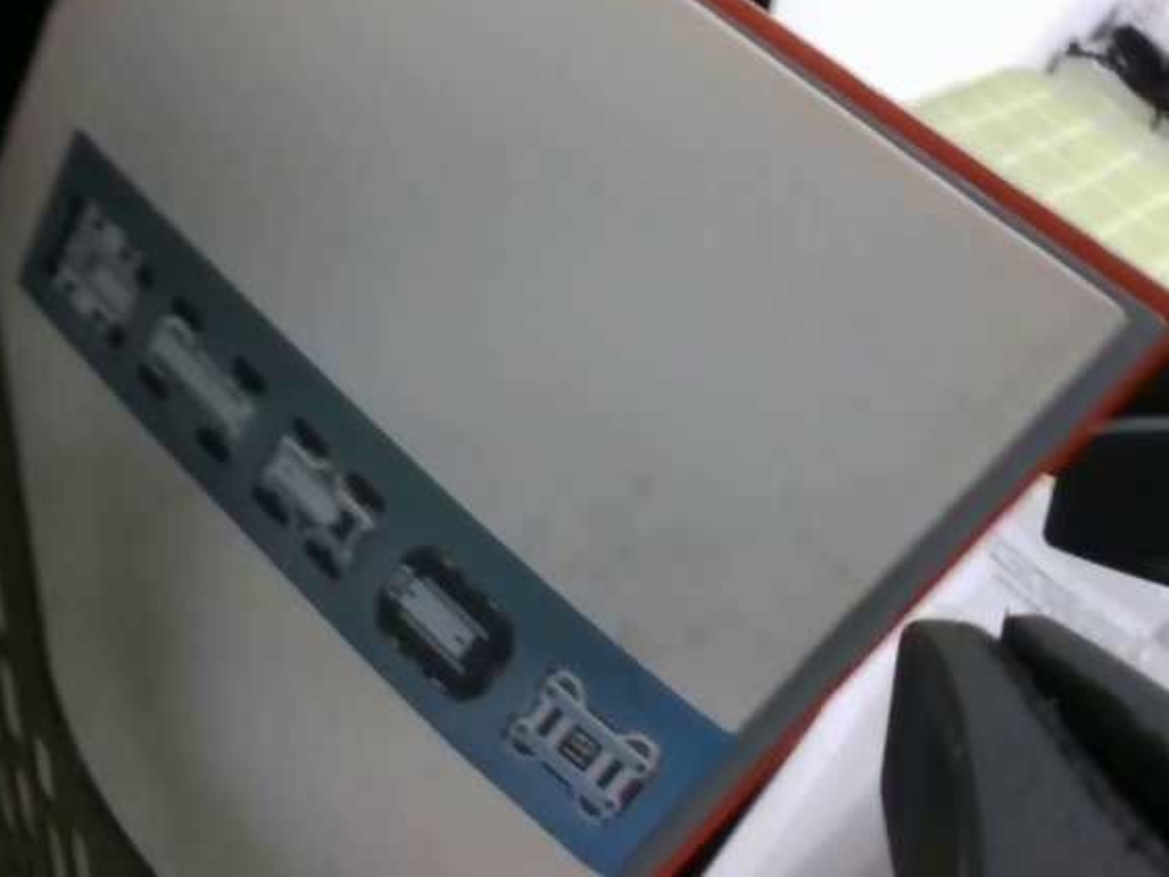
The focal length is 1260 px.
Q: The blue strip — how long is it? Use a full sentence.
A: End to end, the blue strip spans about 18.6 cm.
